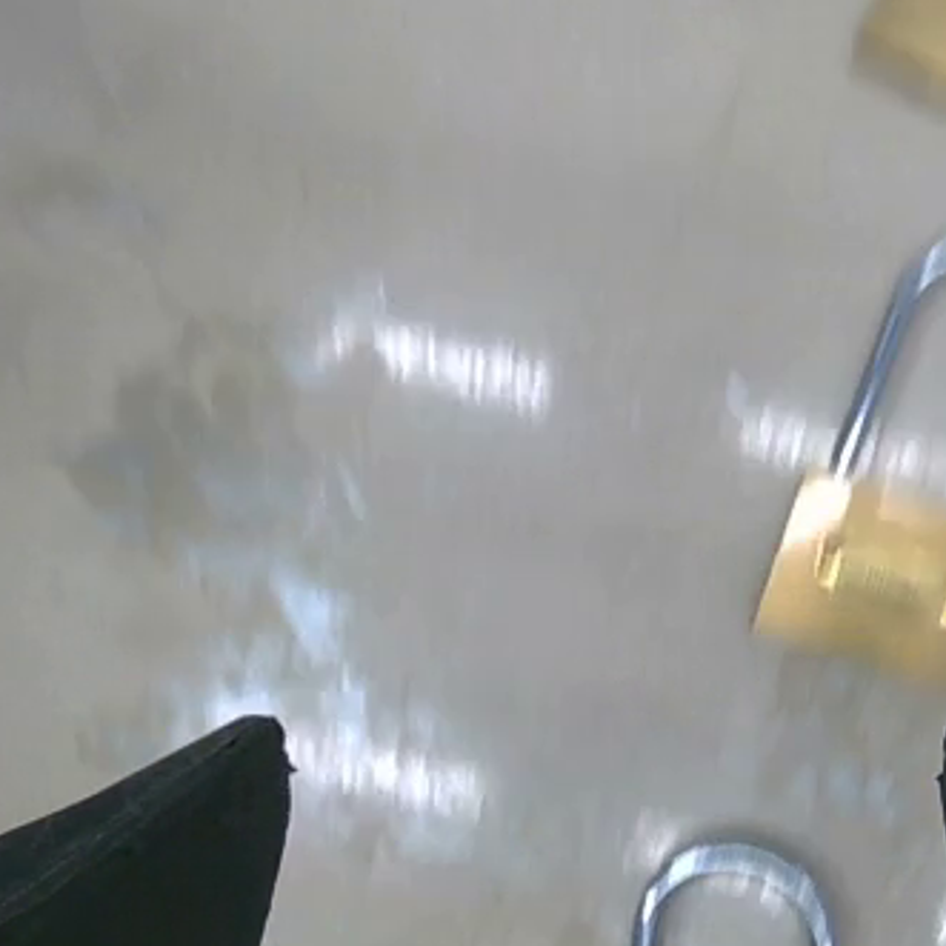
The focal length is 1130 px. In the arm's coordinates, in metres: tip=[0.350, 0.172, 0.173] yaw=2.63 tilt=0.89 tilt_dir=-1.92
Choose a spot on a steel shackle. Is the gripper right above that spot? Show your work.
Steel shackle: pixel (750, 861)
Where the gripper would land: (734, 671)
Error right in the picture ≈ 0.004 m
Error up in the picture ≈ -0.052 m
Picture right, in the arm's axes = (cos(yaw), sin(yaw)) = (cos(2.63), sin(2.63)) = (-0.872, 0.490)
Picture up, in the arm's axes = (-sin(yaw), cos(yaw)) = (-0.490, -0.872)
Move = error right · picture right + error up · picture up = 0.004 · (-0.872, 0.490) + (-0.052) · (-0.490, -0.872) = (0.022, 0.047) m
Goal = tip + move = (0.350, 0.172) + (0.022, 0.047) = (0.372, 0.219) m
Length of the move = √(0.022² + 0.047²) = 0.052 m
Lined up (within 0.02 m)? 0.052 ≥ 0.02, so no
